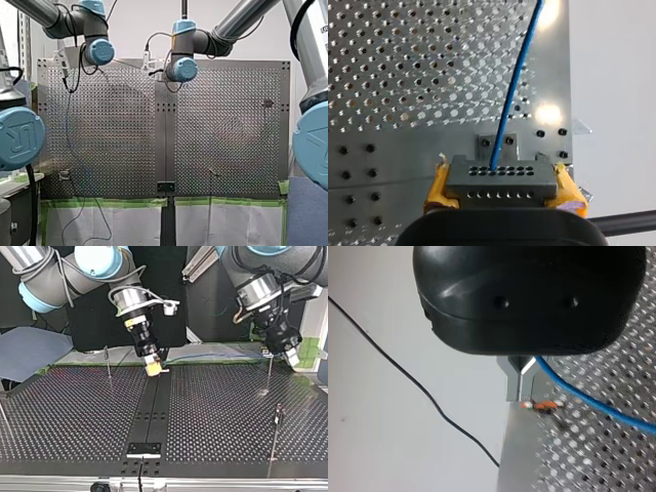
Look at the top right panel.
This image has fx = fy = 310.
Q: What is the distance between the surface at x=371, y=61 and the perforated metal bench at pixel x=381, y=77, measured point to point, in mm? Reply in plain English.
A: distance from the surface at x=371, y=61 to the perforated metal bench at pixel x=381, y=77 is roughly 21 millimeters
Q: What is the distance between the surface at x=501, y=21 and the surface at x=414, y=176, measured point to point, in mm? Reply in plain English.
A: distance from the surface at x=501, y=21 to the surface at x=414, y=176 is roughly 221 millimeters
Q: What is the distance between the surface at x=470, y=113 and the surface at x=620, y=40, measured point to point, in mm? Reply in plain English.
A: distance from the surface at x=470, y=113 to the surface at x=620, y=40 is roughly 224 millimeters
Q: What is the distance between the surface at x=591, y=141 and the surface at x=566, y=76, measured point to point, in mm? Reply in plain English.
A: distance from the surface at x=591, y=141 to the surface at x=566, y=76 is roughly 105 millimeters
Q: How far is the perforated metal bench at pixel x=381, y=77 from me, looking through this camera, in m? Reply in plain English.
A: The perforated metal bench at pixel x=381, y=77 appears at a camera distance of 0.372 meters.
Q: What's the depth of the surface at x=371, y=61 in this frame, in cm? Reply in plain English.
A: The surface at x=371, y=61 lies at roughly 37.0 centimeters from the camera.
